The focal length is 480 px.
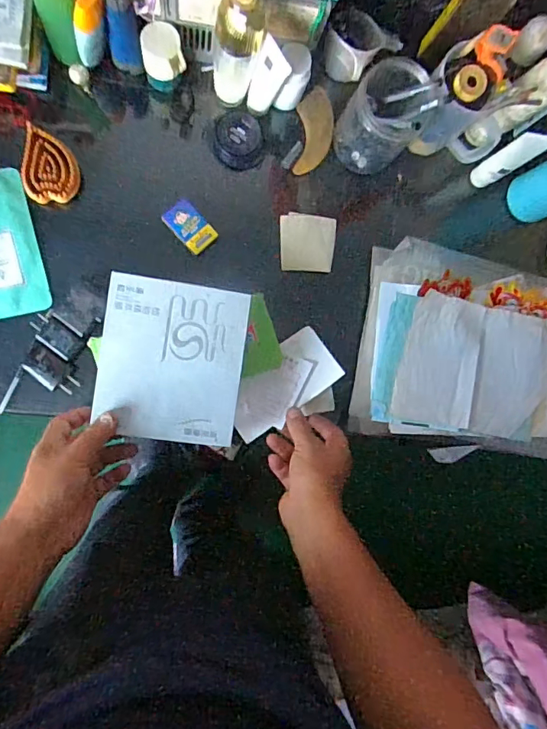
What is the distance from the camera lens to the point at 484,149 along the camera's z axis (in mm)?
588

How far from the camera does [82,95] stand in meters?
0.569

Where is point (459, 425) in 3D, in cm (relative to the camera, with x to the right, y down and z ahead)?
(21.7, 7.1, 56.4)

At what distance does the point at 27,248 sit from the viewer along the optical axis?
55.4cm

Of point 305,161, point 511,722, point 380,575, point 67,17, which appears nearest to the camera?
point 380,575

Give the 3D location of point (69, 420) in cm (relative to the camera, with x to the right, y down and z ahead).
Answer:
(-21.8, 6.0, 51.5)

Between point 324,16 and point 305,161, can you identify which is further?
point 305,161

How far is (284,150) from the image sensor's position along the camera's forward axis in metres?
0.602

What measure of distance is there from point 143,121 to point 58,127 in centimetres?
9.9

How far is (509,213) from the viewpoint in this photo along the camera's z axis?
667 millimetres

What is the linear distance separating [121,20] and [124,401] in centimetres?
42.1

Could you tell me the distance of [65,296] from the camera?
546mm

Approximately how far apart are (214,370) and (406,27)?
1.675 ft

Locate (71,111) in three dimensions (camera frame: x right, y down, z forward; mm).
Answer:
(-240, -301, 574)

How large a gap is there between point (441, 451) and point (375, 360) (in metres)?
0.157

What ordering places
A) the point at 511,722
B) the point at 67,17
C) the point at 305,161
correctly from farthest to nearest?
the point at 511,722 → the point at 305,161 → the point at 67,17

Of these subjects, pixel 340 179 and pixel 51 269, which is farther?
pixel 340 179

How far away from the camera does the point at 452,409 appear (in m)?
0.559

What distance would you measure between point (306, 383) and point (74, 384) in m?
0.274

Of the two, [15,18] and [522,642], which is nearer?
[15,18]

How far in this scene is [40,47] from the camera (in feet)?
1.749

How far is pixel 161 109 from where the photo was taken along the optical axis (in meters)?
0.591

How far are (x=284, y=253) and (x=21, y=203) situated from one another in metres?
0.310
